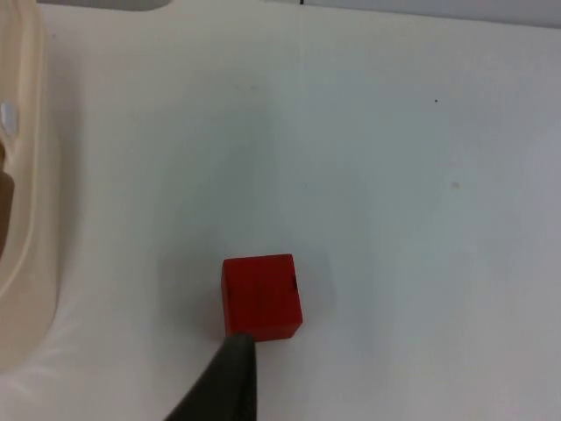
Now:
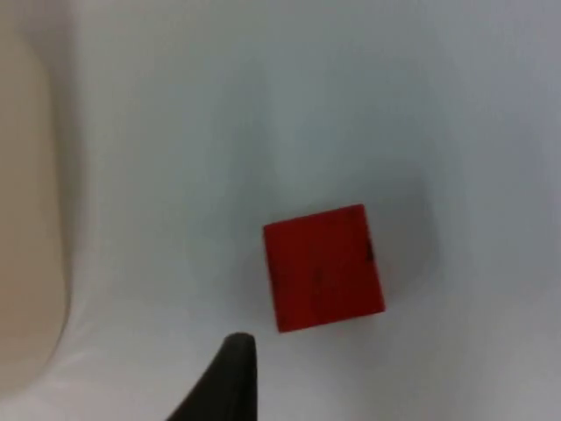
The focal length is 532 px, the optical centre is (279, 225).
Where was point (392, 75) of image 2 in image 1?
[311, 186]
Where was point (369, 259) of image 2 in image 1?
[292, 287]
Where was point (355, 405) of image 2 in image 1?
[267, 400]
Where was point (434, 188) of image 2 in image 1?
[332, 260]
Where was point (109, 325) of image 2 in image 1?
[87, 328]
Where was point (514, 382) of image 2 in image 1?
[374, 392]
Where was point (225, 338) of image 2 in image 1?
[177, 346]
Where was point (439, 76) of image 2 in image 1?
[340, 192]
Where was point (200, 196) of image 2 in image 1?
[171, 244]
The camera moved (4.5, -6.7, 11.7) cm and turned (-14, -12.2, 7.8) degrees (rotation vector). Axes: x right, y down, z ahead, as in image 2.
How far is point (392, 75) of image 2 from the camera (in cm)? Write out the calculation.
Same point in image 1: (311, 186)
Lens distortion: small
Without the rotation = (311, 186) rotated by (14, 12.2, -7.8) degrees = (417, 33)
Disparity in y = 33 - 75 = -42 px
Pixels from centre = 33 - 225 = -192 px
Depth = (focal length · move down - pixels from centre · move ahead) / disparity = (532 · (-6.7) - (-192) · 11.7) / (-42) = (-3564.4 - (-2246.4)) / (-42) = -1318 / (-42) = 31.4 cm
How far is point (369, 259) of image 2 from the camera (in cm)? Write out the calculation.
Same point in image 1: (292, 287)
Lens distortion: small
Without the rotation = (292, 287) rotated by (14, 12.2, -7.8) degrees = (408, 146)
Disparity in y = 146 - 259 = -113 px
Pixels from centre = 146 - 225 = -79 px
Depth = (focal length · move down - pixels from centre · move ahead) / disparity = (532 · (-6.7) - (-79) · 11.7) / (-113) = (-3564.4 - (-924.3)) / (-113) = -2640.1 / (-113) = 23.4 cm
